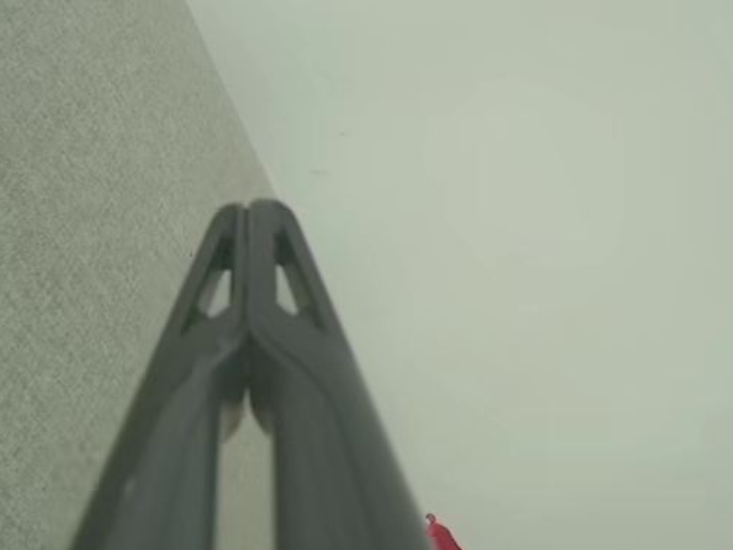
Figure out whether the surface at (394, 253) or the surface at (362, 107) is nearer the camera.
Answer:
surface at (362, 107)
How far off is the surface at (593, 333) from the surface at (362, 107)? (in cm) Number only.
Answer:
37.1
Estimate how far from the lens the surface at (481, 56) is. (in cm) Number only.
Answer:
61.9
